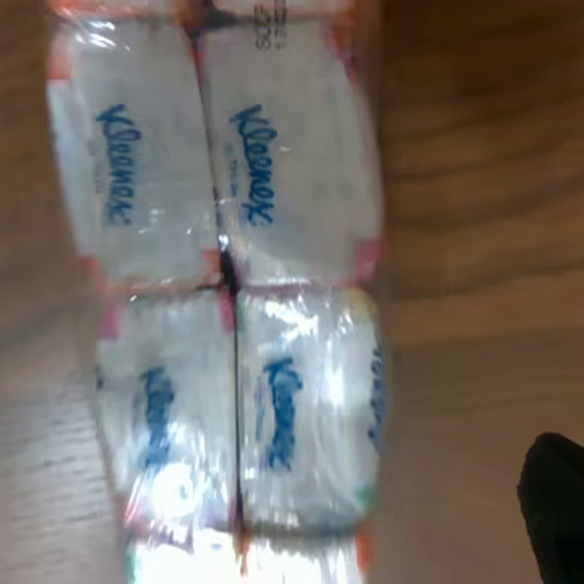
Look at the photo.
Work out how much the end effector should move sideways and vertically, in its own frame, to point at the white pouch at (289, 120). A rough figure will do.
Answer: right by 1 centimeter and up by 6 centimeters
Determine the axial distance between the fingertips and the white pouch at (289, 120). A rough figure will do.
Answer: 3 centimeters
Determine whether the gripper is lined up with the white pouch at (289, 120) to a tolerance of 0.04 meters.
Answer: no
